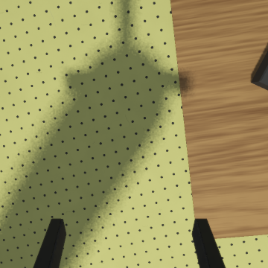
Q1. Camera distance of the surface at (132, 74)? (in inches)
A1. Somewhere near 11.6 in.

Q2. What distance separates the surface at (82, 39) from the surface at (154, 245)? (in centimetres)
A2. It comes to 26.1 cm.

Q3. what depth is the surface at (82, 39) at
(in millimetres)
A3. 292 mm or so.

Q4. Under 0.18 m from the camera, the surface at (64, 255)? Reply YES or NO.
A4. NO.

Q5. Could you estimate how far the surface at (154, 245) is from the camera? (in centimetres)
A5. About 32.3 cm from the camera.

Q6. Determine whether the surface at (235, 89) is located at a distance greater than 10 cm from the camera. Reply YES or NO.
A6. YES.

